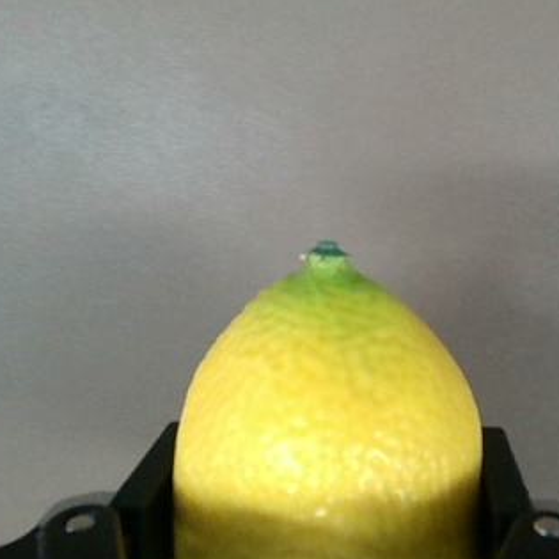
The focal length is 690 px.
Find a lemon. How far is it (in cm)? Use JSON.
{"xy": [327, 480], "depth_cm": 11.5}
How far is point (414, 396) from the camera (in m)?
0.126
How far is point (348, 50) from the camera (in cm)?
24.5
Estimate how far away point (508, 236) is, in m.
0.250
